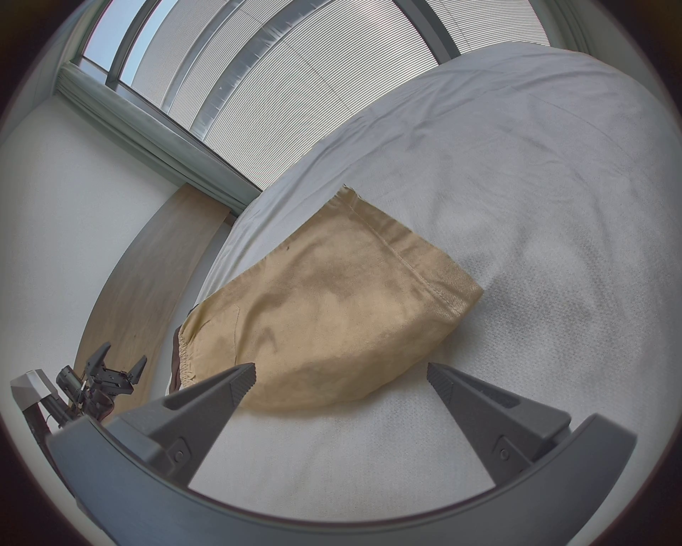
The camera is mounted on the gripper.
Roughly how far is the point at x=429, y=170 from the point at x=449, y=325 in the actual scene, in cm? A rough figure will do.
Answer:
18 cm
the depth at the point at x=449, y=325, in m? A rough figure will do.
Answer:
0.09 m
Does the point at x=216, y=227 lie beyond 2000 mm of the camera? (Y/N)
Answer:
N
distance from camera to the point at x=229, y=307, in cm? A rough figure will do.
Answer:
30 cm
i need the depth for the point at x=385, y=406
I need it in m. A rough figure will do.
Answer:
0.10 m
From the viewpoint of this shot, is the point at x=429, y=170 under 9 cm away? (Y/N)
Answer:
N
